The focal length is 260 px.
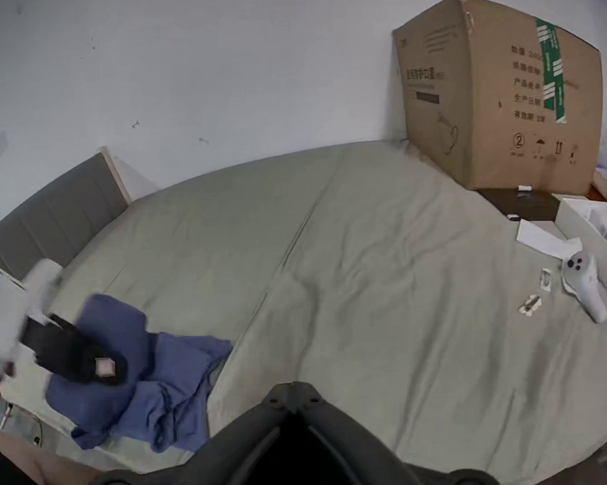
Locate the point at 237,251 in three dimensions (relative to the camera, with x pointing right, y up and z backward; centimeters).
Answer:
(-13.4, -1.7, -51.5)

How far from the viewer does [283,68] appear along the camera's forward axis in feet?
3.12

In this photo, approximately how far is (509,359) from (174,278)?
0.58 m

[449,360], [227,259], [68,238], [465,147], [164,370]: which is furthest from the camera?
[68,238]

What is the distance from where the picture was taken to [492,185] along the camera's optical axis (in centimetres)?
56.1

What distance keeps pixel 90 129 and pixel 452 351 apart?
5.854 feet

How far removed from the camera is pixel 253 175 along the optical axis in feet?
3.13

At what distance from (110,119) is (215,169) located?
69.4 centimetres

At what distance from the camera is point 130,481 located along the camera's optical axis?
0.04 meters

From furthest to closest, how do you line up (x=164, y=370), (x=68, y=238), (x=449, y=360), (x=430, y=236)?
1. (x=68, y=238)
2. (x=430, y=236)
3. (x=164, y=370)
4. (x=449, y=360)

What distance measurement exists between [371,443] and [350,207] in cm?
55.1

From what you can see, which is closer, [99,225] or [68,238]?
[68,238]

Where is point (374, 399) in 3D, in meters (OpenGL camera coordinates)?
(0.077, -0.160, -0.226)

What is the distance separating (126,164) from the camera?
1190 mm

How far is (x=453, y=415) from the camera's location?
0.19 meters

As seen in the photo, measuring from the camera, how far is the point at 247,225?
60.7cm

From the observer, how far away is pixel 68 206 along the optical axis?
0.85 meters

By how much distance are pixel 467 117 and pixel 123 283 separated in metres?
0.94

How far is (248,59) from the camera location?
36.46 inches

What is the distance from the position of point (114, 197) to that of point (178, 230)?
848 mm

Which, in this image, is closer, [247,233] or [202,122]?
[247,233]

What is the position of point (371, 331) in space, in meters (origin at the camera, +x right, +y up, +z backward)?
(0.087, -0.109, -0.300)

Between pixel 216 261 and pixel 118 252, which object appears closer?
pixel 216 261
